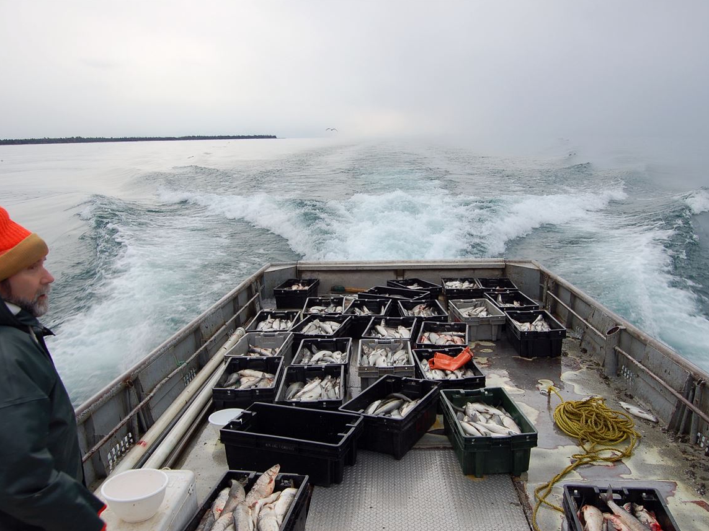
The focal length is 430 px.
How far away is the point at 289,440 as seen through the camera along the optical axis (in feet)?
11.1

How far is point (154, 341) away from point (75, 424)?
9551 millimetres

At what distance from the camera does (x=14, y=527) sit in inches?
63.5

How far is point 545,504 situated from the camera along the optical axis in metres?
3.27

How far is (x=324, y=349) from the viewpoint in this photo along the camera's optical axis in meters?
5.58

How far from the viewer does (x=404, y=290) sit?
761 cm

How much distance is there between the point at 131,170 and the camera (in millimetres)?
41569

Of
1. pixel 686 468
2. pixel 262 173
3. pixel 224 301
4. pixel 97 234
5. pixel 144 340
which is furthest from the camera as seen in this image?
pixel 262 173

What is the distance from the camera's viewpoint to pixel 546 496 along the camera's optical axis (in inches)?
132

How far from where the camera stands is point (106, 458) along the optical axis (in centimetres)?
375

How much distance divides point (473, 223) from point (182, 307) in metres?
11.2

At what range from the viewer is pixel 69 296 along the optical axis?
42.2 feet

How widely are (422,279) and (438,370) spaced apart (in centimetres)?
376

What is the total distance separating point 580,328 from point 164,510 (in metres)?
5.87

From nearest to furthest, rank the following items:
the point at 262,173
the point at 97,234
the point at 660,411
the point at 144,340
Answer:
the point at 660,411, the point at 144,340, the point at 97,234, the point at 262,173

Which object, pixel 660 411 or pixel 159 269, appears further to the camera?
pixel 159 269

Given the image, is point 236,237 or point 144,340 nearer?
point 144,340

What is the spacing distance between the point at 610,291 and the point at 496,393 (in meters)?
10.2

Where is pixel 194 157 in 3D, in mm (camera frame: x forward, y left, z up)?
(57153, 21236, 14327)

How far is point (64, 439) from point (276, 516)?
140 cm

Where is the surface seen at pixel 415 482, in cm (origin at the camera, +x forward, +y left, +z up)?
(355, -51, -181)

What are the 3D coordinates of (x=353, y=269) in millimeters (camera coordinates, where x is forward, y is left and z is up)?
(8525, 12, -74)

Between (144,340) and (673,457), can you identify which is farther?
(144,340)
